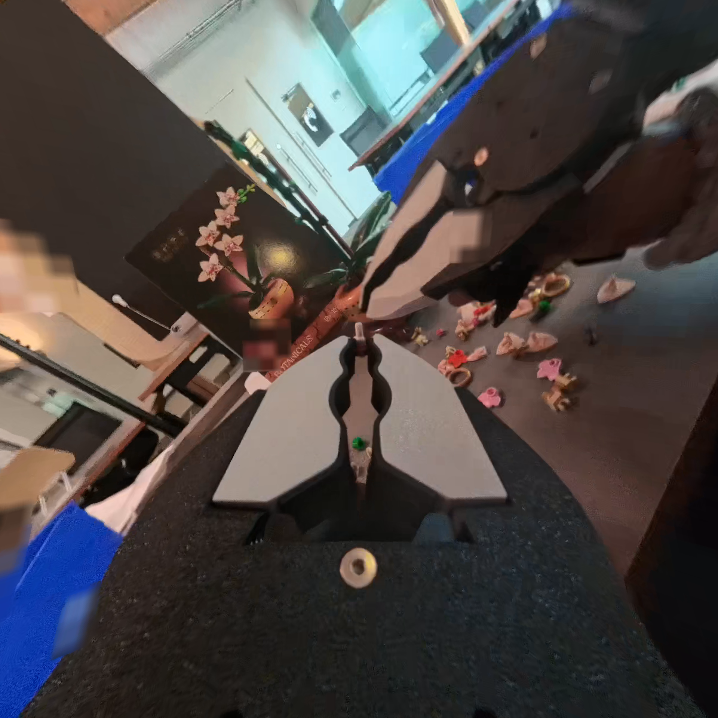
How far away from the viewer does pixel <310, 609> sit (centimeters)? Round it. It's roughly 5 cm from the lens.
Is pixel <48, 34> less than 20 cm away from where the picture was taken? nope
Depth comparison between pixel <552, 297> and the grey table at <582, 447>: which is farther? The more distant is pixel <552, 297>.
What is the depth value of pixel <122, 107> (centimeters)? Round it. Roughly 43 cm.
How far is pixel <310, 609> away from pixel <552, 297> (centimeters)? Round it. Close to 24 cm.
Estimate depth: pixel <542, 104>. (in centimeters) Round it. Roughly 11 cm.
